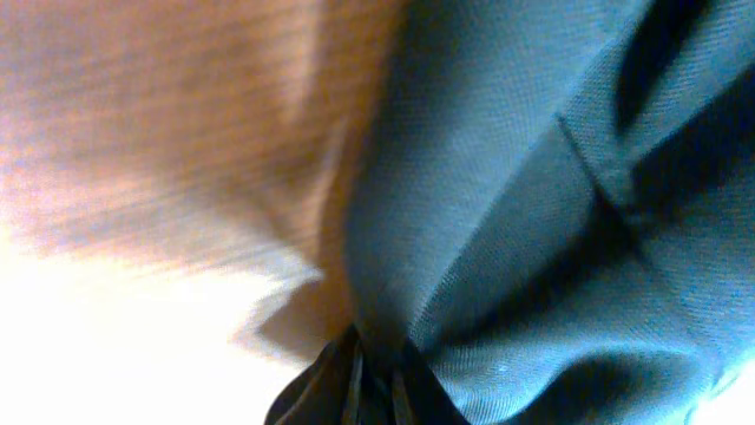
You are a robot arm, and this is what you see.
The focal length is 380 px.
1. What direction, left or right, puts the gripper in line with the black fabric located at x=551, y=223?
Right
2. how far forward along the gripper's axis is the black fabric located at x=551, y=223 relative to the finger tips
1.7 cm
